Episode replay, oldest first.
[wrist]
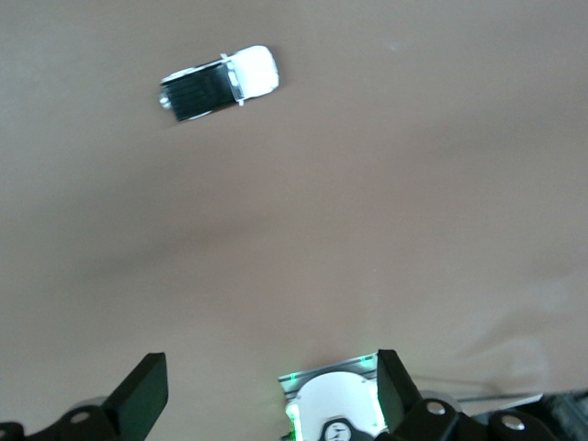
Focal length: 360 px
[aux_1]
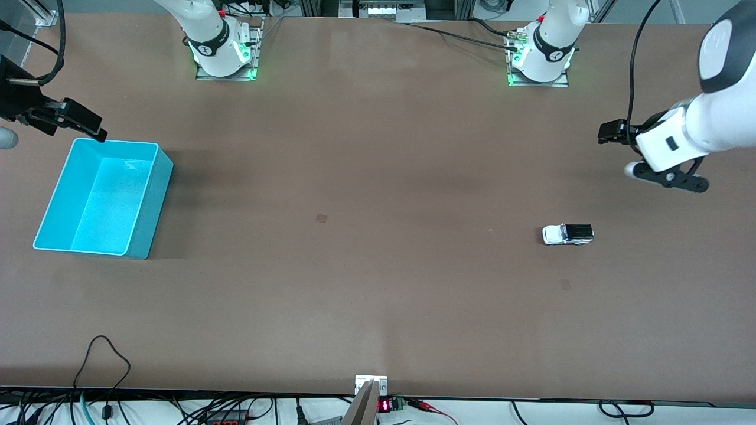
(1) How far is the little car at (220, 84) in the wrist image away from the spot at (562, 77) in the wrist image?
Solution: 17.1 inches
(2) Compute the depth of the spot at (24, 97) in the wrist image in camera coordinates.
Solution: 16.2 inches or so.
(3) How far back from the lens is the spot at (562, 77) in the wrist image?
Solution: Close to 17.9 inches.
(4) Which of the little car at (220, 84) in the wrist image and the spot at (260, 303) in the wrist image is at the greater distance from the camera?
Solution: The spot at (260, 303) in the wrist image, it's more distant.
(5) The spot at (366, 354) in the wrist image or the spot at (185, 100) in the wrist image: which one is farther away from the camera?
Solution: That's the spot at (366, 354) in the wrist image.
